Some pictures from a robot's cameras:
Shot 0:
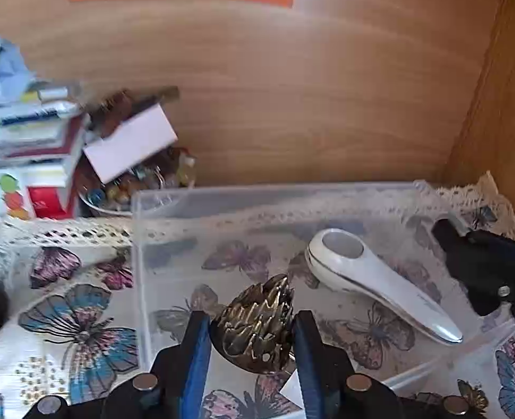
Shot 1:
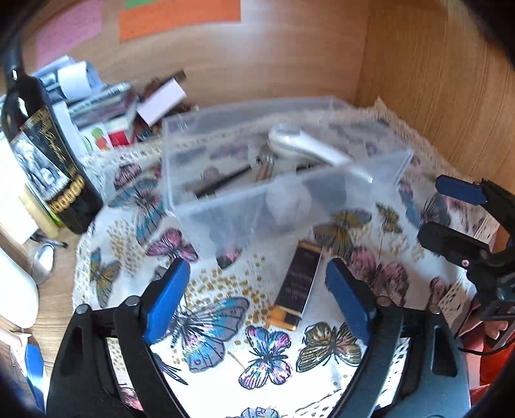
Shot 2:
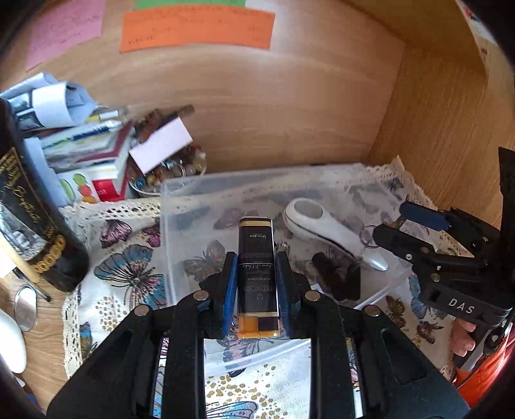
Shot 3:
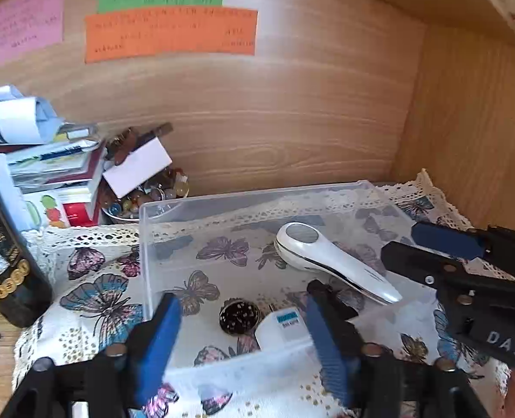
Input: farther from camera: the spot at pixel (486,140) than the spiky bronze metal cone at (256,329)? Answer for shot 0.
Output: yes
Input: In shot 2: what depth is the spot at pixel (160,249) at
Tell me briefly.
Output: About 19.0 centimetres from the camera.
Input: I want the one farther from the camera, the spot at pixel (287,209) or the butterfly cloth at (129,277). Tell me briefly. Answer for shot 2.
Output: The spot at pixel (287,209) is the more distant one.
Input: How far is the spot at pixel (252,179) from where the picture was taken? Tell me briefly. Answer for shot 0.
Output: 38.0 centimetres from the camera.
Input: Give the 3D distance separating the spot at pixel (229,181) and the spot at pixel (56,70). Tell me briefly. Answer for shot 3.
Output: 29.0 centimetres
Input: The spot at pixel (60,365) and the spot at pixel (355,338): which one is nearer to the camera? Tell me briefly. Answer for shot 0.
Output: The spot at pixel (60,365) is the nearer one.
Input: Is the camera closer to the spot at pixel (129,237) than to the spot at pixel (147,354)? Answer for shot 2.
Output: no
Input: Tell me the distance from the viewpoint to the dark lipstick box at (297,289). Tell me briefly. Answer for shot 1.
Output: The depth is 13.9 centimetres.
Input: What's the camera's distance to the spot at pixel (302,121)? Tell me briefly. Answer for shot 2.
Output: Close to 32.1 centimetres.
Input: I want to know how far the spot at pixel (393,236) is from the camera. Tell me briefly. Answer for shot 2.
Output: Somewhere near 12.3 centimetres.
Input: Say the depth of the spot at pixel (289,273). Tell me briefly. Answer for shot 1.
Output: Roughly 15.1 centimetres from the viewpoint.
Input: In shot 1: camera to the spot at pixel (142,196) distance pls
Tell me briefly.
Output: The spot at pixel (142,196) sits about 20.4 centimetres away.
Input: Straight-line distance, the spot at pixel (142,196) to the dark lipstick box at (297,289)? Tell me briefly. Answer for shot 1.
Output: Roughly 19.3 centimetres in a straight line.
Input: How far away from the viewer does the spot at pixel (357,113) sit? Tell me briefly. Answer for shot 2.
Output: 34.1 centimetres or so.
